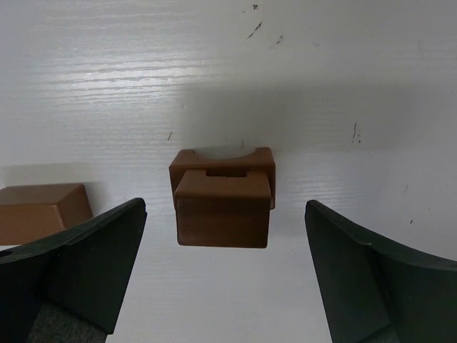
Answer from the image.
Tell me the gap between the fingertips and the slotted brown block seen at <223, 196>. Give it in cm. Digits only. 1.9
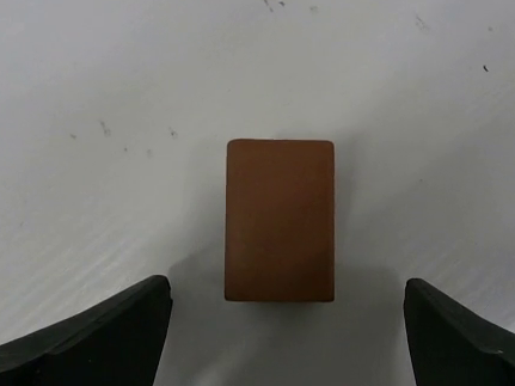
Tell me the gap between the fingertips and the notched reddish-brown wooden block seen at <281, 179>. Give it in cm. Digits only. 3.9
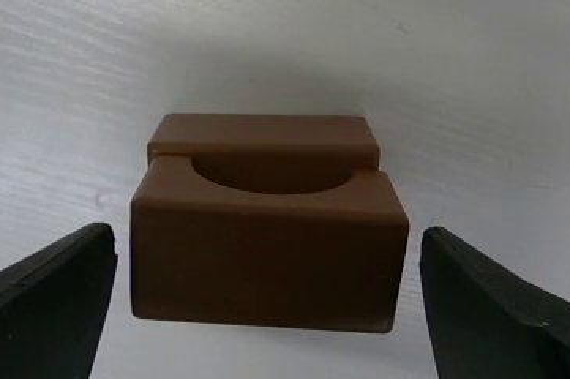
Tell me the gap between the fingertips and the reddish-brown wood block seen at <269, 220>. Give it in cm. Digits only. 2.1
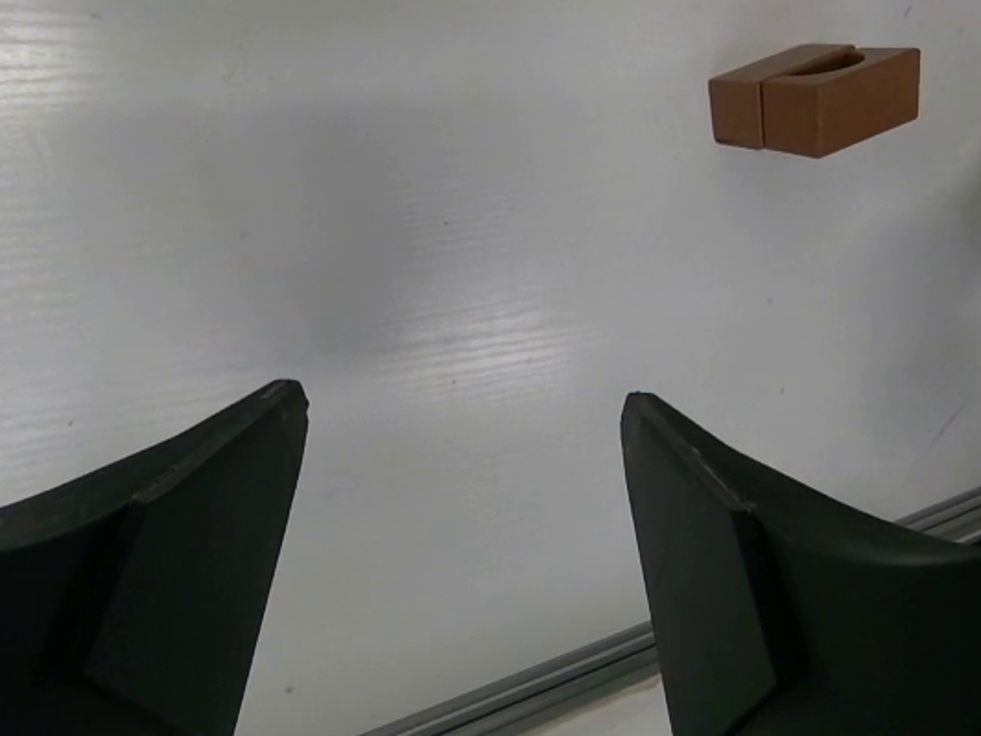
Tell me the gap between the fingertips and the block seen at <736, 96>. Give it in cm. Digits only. 23.3
